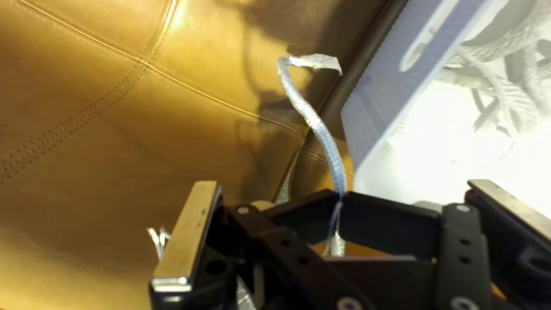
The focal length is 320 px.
the spot at 520,142 distance to camera:
365 millimeters
the spot at 396,16 depth value:
317 millimeters
range to the spot at 408,30:
265 millimeters
camera depth of the spot at 55,242:
194 millimeters
